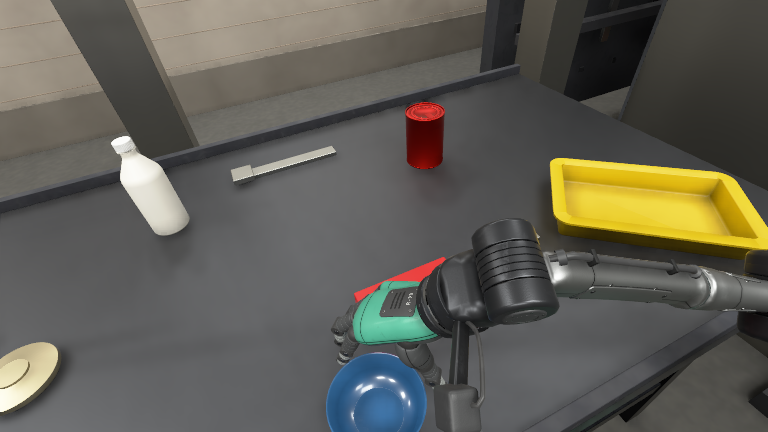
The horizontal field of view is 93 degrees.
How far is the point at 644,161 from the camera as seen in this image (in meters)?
0.86

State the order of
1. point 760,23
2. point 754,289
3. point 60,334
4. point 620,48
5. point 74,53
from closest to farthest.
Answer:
point 754,289 → point 60,334 → point 760,23 → point 620,48 → point 74,53

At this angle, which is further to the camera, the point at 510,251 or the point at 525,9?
the point at 525,9

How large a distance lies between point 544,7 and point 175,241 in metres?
1.46

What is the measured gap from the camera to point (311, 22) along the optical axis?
3185 millimetres

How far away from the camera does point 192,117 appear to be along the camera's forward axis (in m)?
3.19

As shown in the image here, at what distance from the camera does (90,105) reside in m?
2.86

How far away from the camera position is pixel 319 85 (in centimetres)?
352.1

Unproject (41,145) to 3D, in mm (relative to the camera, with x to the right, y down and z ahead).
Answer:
(-2681, -552, 2880)

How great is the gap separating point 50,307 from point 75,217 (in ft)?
0.90

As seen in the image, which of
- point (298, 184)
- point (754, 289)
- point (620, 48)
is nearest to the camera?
point (754, 289)

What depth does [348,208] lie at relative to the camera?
0.81 m

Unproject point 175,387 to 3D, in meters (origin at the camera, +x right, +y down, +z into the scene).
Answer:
(-0.302, 0.248, 0.533)

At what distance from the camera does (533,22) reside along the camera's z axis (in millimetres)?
1438

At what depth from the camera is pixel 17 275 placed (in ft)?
2.37

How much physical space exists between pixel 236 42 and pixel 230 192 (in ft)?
8.85

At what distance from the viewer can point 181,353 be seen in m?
0.57

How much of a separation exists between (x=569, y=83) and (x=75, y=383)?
267.1cm

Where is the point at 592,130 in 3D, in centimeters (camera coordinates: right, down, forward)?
(55.5, -22.8, 97.9)

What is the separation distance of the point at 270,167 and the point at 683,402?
1.54 meters

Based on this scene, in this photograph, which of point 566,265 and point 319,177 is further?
point 319,177

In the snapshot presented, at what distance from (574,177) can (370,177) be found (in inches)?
17.99

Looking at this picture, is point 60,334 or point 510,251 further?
point 60,334
